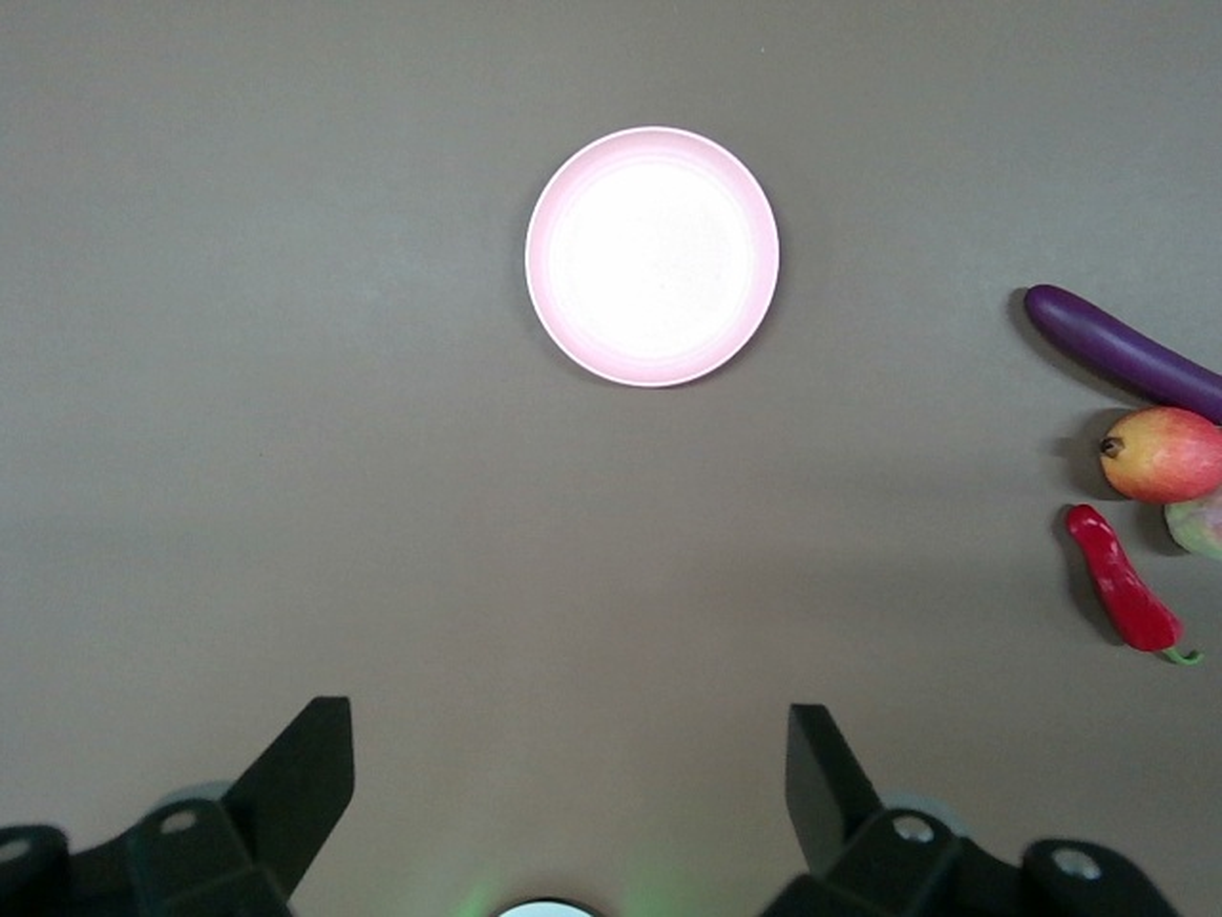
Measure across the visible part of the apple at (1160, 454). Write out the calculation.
Actual size ≈ 7.3 cm
Edges: (1160, 407), (1160, 503)
Size in pixels = 503 - 407 = 96 px
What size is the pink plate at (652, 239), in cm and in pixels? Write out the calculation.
Actual size ≈ 19.7 cm
Edges: (561, 347), (742, 166)
Size in pixels = sqrt((742 - 561)^2 + (347 - 166)^2) = 256 px
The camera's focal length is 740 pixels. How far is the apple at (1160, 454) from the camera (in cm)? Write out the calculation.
Depth = focal length * actual size / size in pixels = 740 * 7.3 / 96 = 56.3 cm
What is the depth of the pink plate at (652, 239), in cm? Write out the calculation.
Depth = focal length * actual size / size in pixels = 740 * 19.7 / 256 = 56.9 cm
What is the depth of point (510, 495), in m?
0.637
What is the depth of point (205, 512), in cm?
65.4
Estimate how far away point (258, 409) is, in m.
0.637
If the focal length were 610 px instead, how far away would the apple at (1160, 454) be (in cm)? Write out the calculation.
Depth = focal length * actual size / size in pixels = 610 * 7.3 / 96 = 46.4 cm
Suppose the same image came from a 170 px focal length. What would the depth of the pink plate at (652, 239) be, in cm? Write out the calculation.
Depth = focal length * actual size / size in pixels = 170 * 19.7 / 256 = 13.1 cm
